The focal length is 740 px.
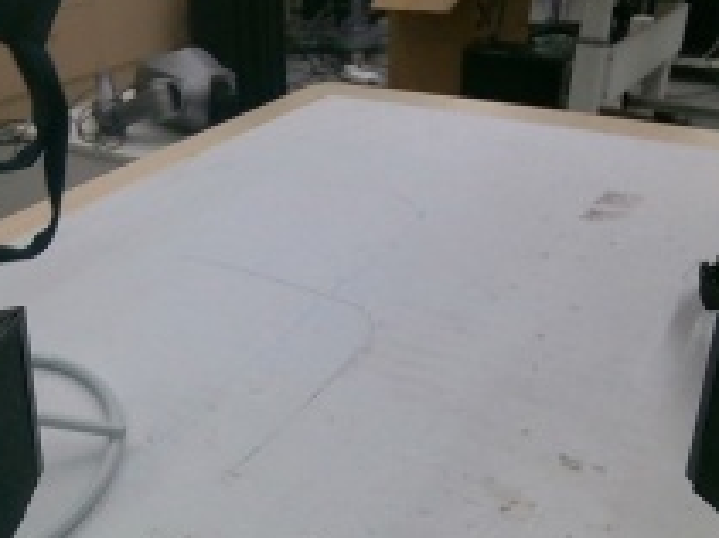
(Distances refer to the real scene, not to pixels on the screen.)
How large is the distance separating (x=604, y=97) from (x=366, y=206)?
1772 millimetres

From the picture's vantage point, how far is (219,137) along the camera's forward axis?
65.8 centimetres

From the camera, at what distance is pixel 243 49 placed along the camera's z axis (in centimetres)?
148.5

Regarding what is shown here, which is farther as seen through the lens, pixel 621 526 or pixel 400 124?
pixel 400 124

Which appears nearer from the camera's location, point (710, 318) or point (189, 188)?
point (710, 318)

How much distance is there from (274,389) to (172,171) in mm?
272

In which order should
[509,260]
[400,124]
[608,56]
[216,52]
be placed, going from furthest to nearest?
1. [216,52]
2. [608,56]
3. [400,124]
4. [509,260]

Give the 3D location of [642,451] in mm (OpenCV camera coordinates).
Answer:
(102, 67, 277)

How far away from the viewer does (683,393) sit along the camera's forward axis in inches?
12.10

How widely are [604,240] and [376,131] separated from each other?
23.5cm

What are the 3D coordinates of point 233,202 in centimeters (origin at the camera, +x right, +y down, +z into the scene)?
(-8.3, -4.3, 47.9)

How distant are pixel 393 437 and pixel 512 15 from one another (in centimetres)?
238.4

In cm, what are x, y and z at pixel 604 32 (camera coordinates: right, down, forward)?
(61.3, -59.6, 196.1)

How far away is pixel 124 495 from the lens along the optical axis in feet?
0.82

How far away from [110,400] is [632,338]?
231 mm

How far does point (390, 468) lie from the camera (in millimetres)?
267

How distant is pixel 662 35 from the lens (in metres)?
2.42

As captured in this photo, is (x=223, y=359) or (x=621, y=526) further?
(x=223, y=359)

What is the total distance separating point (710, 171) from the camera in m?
0.52

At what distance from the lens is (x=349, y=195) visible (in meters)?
0.49

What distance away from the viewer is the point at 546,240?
0.43 meters

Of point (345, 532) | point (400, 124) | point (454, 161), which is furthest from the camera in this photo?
point (400, 124)

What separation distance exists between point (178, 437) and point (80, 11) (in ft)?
9.72
